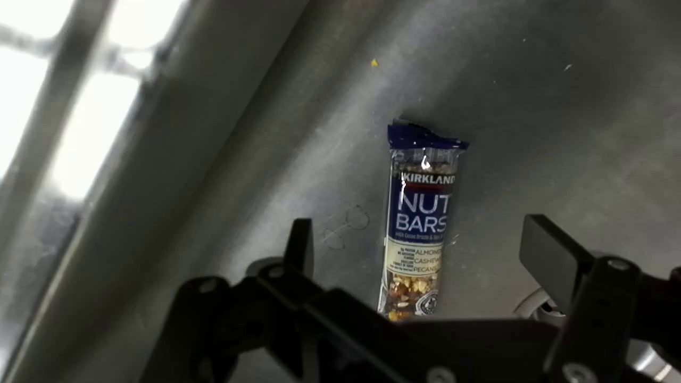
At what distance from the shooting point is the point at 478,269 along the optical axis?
0.848ft

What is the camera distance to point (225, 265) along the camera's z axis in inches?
10.65

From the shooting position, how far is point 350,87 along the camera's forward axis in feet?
0.739

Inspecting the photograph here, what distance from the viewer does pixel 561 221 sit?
0.794ft

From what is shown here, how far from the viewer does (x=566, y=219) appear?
0.791 feet

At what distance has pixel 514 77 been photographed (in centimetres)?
21.7

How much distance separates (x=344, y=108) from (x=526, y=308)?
0.591 feet

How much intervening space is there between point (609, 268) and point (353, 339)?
84 mm

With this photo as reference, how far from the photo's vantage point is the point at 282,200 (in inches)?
10.04

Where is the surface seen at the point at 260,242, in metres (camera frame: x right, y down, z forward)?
(-0.057, 0.034, 0.266)

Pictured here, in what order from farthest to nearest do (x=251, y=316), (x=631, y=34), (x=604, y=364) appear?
1. (x=631, y=34)
2. (x=251, y=316)
3. (x=604, y=364)

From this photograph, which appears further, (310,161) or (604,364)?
(310,161)

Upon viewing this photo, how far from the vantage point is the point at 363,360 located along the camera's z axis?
79 mm

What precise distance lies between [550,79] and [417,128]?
76mm

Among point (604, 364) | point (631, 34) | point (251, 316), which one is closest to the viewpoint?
point (604, 364)

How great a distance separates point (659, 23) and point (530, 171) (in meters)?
0.095

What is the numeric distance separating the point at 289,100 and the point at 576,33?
15.9 centimetres

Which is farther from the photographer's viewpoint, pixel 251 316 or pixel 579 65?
pixel 579 65

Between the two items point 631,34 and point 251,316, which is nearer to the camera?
point 251,316

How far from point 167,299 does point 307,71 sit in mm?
171

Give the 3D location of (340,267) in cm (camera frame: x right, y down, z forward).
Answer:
(-0.2, 5.1, 26.8)

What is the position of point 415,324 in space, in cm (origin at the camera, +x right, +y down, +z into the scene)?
(1.8, 3.3, 9.7)

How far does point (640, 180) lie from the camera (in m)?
0.228
